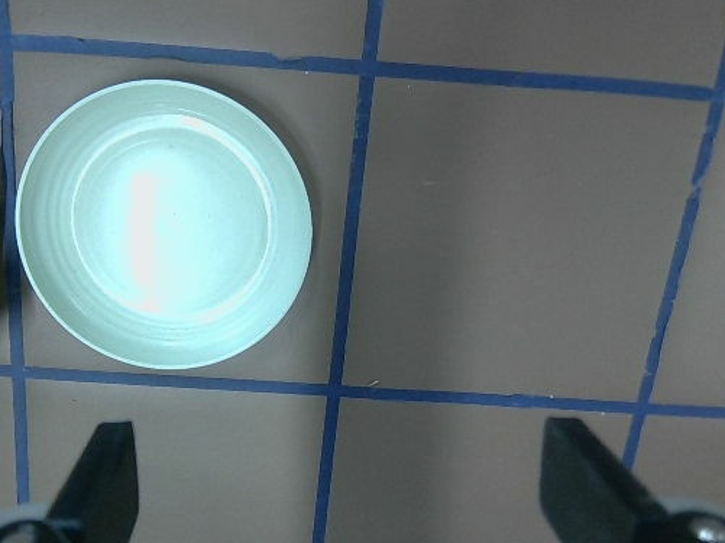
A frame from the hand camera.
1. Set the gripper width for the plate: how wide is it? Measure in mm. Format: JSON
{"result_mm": 196}
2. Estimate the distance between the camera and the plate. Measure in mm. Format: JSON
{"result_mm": 467}
